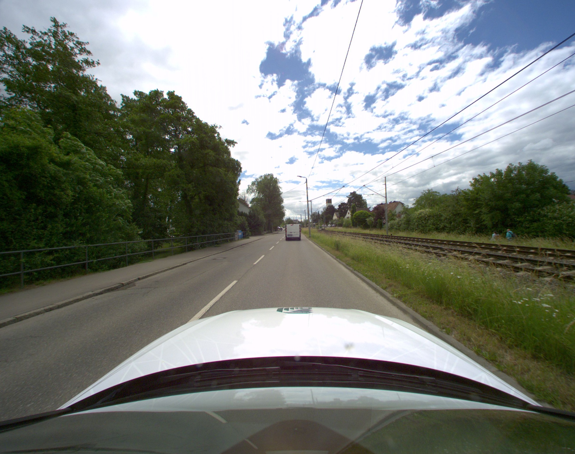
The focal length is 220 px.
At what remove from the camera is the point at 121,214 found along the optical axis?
11.3m

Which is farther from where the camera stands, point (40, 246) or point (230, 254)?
point (230, 254)

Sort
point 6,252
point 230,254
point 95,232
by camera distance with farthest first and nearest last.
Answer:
point 230,254 → point 95,232 → point 6,252

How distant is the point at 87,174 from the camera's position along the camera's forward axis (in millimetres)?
8342

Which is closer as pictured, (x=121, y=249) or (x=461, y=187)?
(x=121, y=249)

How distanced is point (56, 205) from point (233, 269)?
6.71m

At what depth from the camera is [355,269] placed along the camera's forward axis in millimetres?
7309

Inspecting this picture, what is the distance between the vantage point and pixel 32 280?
6910mm

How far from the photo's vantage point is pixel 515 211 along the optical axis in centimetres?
1956

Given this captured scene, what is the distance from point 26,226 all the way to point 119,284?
3.33m

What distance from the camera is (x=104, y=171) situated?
397 inches

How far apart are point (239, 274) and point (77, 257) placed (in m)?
6.33

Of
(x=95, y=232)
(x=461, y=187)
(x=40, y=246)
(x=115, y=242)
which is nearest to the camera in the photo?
(x=40, y=246)

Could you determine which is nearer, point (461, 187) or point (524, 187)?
point (524, 187)

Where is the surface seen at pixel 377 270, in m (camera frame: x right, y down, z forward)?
(2.72, 1.39, 6.81)

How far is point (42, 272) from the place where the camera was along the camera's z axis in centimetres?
705

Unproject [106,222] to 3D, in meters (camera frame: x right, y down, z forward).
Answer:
(-8.10, -0.15, 9.41)

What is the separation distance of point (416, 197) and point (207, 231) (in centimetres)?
6042

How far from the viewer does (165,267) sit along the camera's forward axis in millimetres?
9531

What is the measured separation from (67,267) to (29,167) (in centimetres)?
348

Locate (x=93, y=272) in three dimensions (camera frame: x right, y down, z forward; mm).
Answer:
(-7974, 1856, 8684)

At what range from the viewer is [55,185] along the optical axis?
7.17m

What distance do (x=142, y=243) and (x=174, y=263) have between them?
2.97 m
